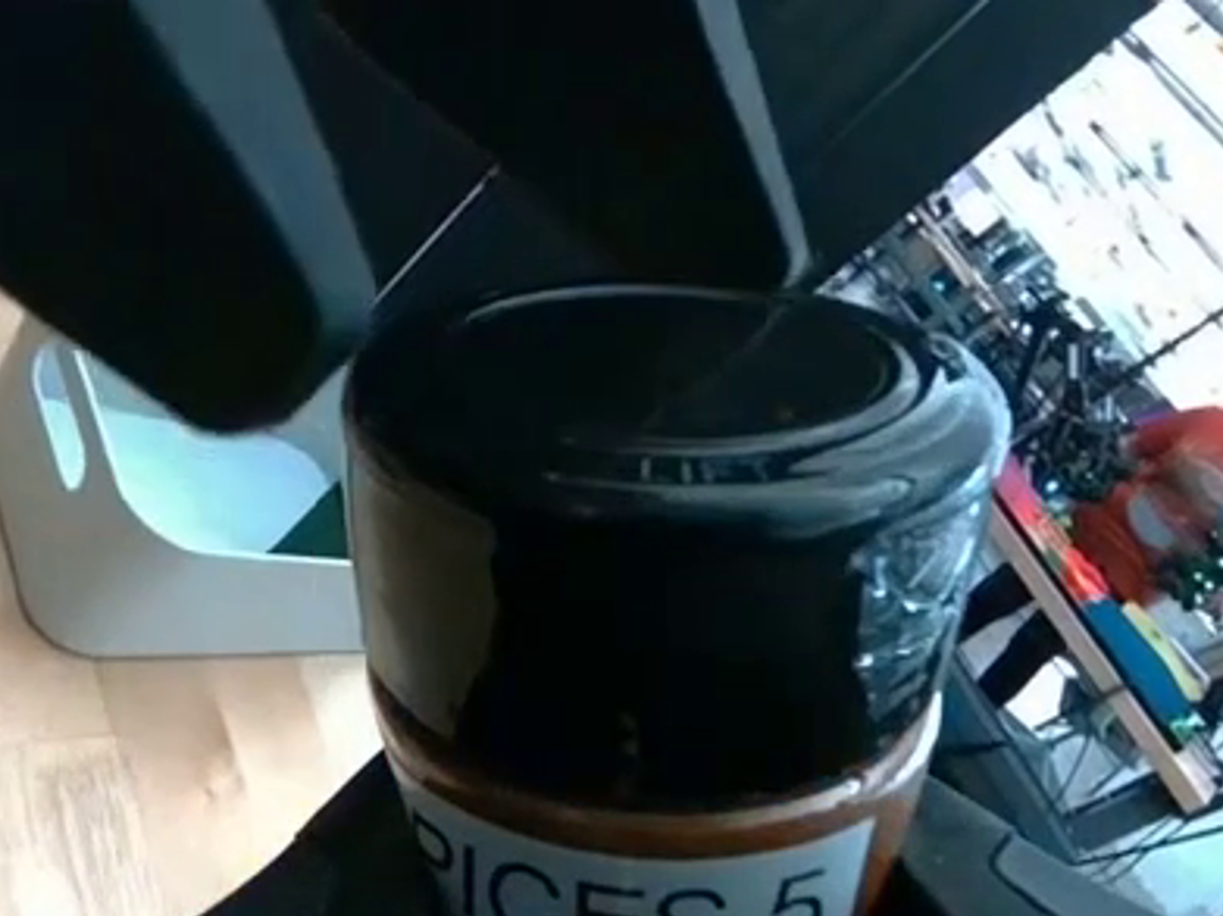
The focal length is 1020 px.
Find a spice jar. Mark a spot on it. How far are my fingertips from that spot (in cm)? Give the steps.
Where the fingertips would meet: at (622, 740), depth ≈ 10.9 cm
Spice jar: at (658, 676), depth ≈ 5.8 cm
Ahead = object depth - fingertip depth = 5.8 - 10.9 = -5.1 cm
Right of the fingertips ≈ -0.3 cm
Down from the fingertips ≈ -1.2 cm
Total distance = sqrt(ahead^2 + right^2 + down^2) = sqrt((-5.1)^2 + (-0.3)^2 + (-1.2)^2) = 5.2 cm
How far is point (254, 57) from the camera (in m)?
0.046
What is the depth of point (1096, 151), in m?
3.499
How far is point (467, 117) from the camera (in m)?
0.104
